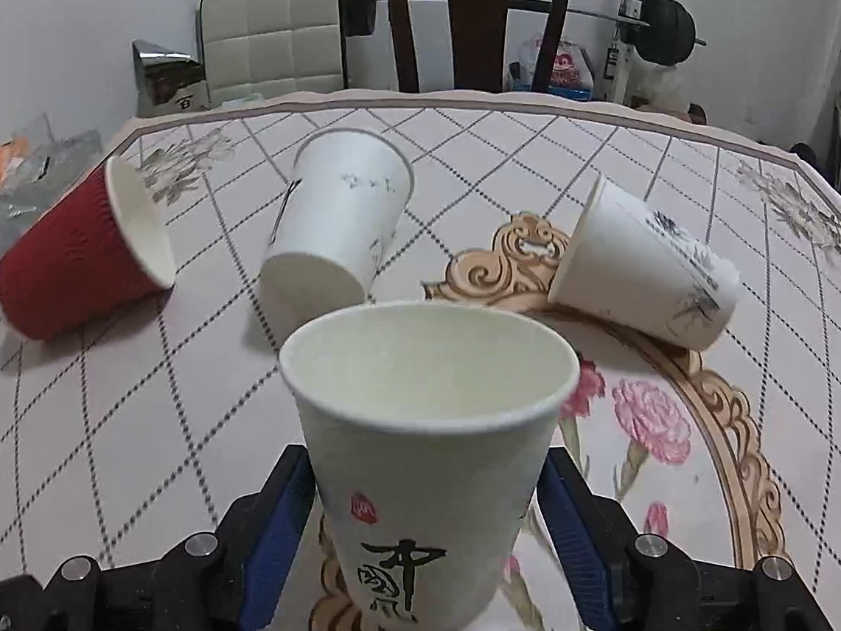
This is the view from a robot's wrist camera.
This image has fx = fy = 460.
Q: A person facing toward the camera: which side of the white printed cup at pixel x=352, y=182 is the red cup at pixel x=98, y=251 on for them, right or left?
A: right
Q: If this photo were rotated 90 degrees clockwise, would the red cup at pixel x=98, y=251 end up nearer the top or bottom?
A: top
